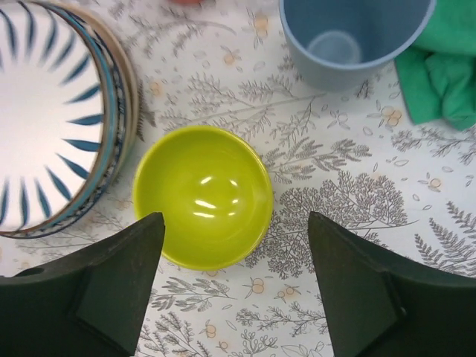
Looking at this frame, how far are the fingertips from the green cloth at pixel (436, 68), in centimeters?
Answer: 18.9cm
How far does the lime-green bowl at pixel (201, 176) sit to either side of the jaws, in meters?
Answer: Left by 0.032m
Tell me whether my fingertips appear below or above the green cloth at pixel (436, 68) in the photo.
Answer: Below
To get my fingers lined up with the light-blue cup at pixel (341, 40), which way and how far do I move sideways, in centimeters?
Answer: Right by 8.8cm
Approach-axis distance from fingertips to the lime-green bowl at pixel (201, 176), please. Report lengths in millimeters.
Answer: 89mm
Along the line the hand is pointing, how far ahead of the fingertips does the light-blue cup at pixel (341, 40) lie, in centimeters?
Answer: 17.0cm
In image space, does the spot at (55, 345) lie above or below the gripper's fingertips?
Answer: Below
